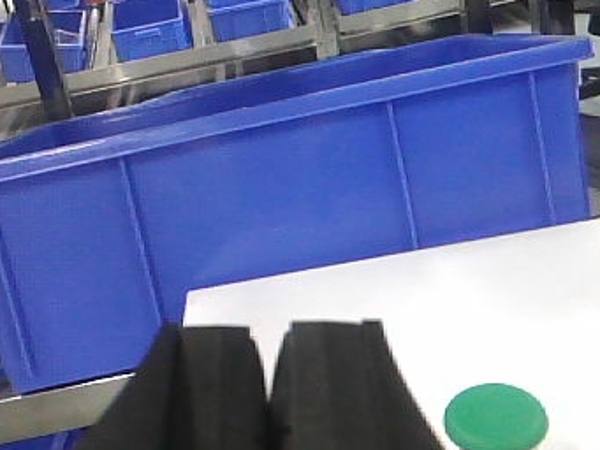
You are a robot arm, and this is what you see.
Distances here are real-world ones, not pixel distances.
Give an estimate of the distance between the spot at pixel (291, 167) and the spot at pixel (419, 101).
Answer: The distance separating the spot at pixel (291, 167) and the spot at pixel (419, 101) is roughly 10.0 cm.
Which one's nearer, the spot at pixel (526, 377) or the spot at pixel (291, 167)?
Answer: Between the spot at pixel (526, 377) and the spot at pixel (291, 167), the one closer to the camera is the spot at pixel (526, 377).
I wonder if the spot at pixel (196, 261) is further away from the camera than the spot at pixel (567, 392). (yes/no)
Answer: Yes.
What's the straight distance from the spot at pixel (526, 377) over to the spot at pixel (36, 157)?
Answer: The real-world distance between the spot at pixel (526, 377) and the spot at pixel (36, 157) is approximately 34.6 cm.
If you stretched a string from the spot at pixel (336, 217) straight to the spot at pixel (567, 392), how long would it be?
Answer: The straight-line distance between the spot at pixel (336, 217) and the spot at pixel (567, 392) is 22.6 cm.
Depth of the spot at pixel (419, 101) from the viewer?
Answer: Measured from the camera, the spot at pixel (419, 101) is 60.0 cm away.
